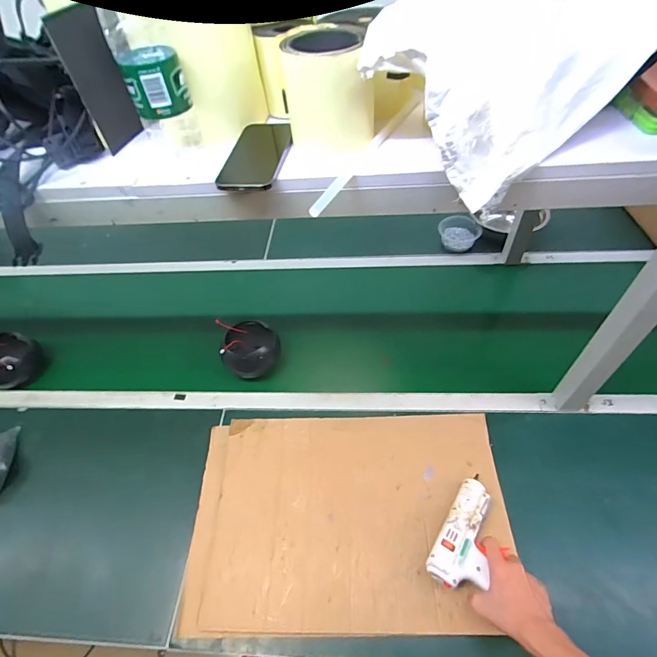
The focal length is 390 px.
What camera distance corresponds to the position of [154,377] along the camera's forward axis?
126.0cm

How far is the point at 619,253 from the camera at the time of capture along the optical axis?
2.973 feet

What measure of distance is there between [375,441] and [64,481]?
62.8 cm

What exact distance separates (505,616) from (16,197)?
807mm

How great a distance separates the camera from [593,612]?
1.887 ft

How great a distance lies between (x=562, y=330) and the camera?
3.419ft

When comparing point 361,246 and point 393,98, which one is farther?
point 361,246

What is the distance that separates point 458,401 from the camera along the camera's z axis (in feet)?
2.591

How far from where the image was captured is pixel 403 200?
0.484 m

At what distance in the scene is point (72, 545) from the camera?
0.713m

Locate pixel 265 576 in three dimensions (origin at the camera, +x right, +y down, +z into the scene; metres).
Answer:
(-0.101, 0.399, 0.624)

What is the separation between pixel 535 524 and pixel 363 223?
0.938m

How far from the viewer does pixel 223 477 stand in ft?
2.381

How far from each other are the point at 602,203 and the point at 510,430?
0.435 meters

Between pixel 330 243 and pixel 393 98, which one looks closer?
pixel 393 98

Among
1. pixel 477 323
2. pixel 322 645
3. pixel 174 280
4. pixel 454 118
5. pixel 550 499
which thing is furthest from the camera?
pixel 174 280

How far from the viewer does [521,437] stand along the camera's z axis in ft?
2.379

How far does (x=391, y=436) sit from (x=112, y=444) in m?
0.576

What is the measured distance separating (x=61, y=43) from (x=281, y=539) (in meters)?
0.748

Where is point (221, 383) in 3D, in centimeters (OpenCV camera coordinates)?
(-37.8, 19.4, 136.6)

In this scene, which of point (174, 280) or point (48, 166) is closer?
point (48, 166)

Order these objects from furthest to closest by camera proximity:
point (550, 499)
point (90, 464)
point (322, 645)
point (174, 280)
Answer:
1. point (174, 280)
2. point (90, 464)
3. point (550, 499)
4. point (322, 645)

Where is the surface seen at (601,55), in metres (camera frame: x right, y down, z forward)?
(0.296, -0.296, 0.420)
